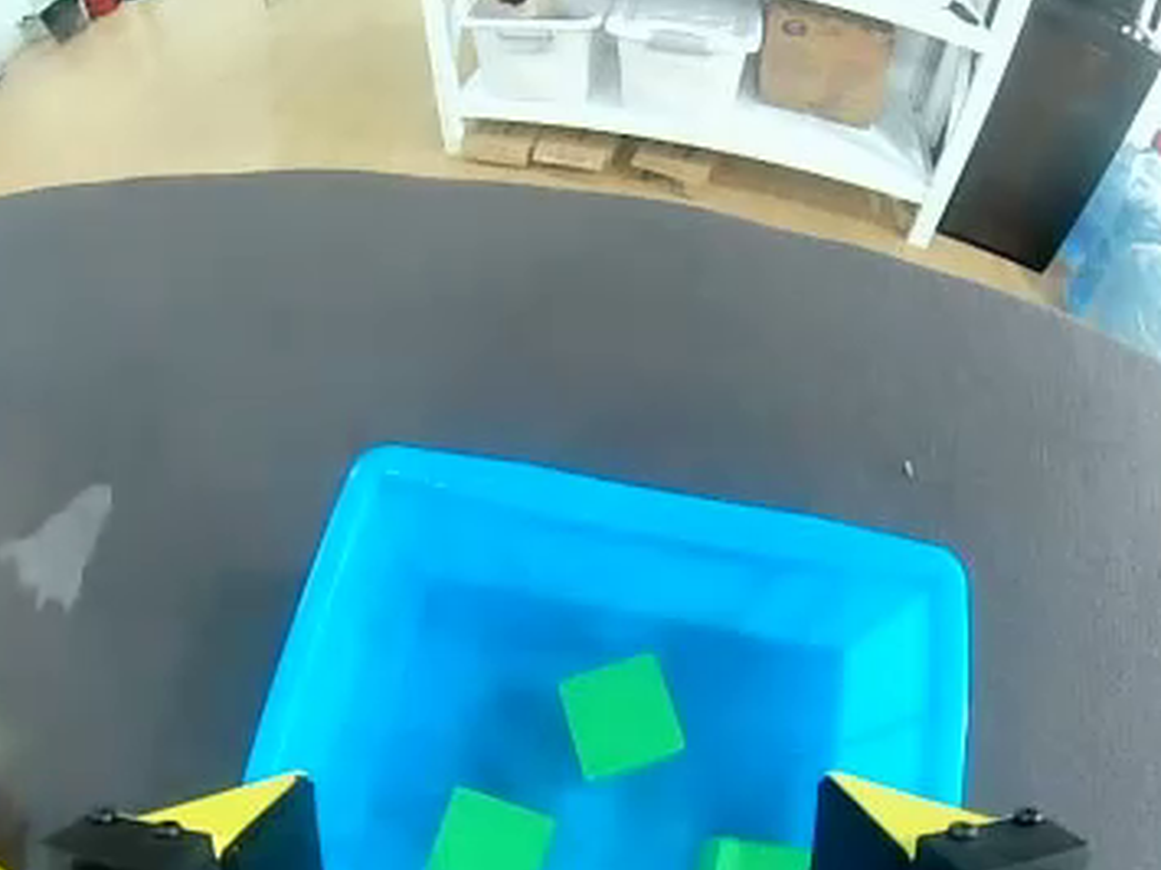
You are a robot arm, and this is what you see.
grip width for the green cube located at <623, 721>: 0.028 m
the green cube located at <623, 721> camera range: 0.186 m
